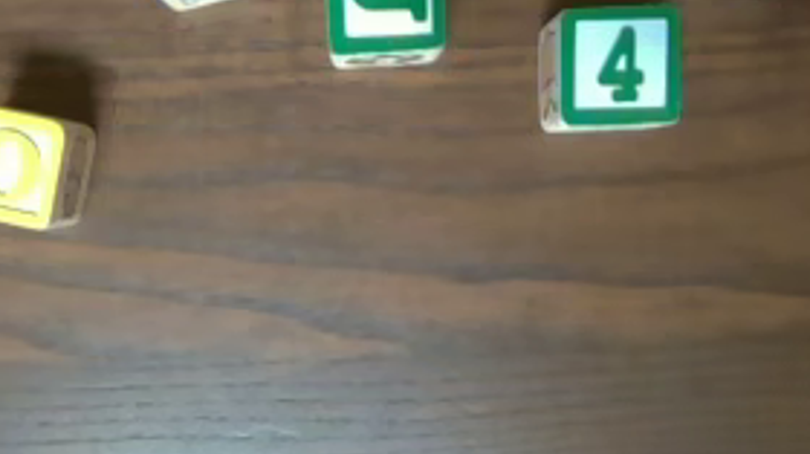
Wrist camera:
Is the cube located at [606, 44] thinner than 2.2 inches in width? True or false? Answer: True.
Which way must the cube located at [606, 44] move to be centred horizontally in the photo, right or left? Answer: Left.
